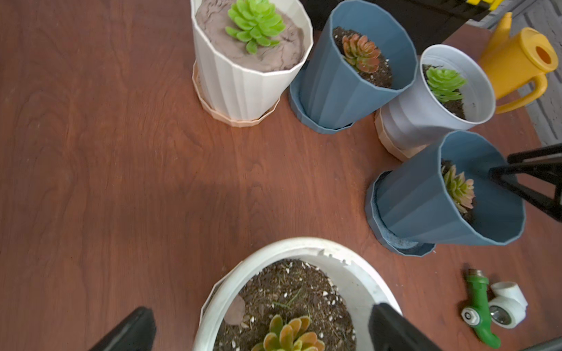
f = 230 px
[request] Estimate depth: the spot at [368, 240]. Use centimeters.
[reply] About 36.6 cm from the camera.
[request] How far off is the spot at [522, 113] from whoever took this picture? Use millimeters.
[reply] 628 mm.
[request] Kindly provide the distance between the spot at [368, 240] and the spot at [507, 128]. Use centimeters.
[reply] Straight line: 49.5 cm.
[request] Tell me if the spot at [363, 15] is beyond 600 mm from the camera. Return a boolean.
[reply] false
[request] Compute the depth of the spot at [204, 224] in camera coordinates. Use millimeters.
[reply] It's roughly 288 mm from the lens.
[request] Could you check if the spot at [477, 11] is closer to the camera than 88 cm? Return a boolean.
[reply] true
